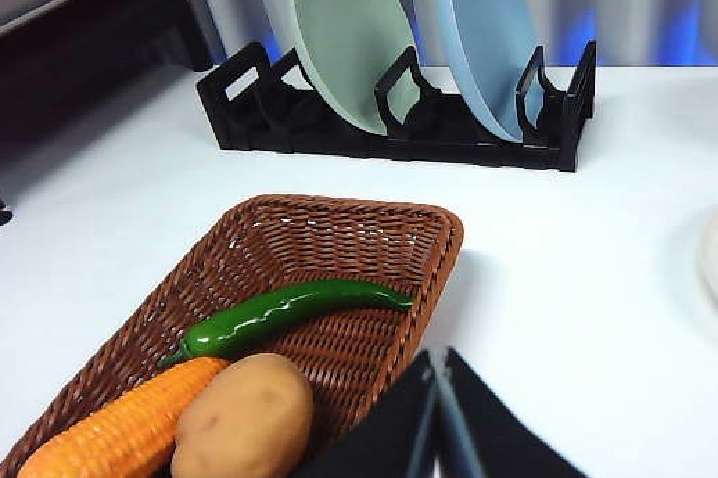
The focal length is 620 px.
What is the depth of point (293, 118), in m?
0.716
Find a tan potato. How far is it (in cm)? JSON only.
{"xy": [244, 419], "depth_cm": 33.0}
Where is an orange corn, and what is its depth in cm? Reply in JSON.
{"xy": [114, 444], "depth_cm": 32.7}
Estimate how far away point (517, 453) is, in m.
0.086
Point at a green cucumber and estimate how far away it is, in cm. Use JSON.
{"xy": [277, 311], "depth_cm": 43.4}
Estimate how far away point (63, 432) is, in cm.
32.6
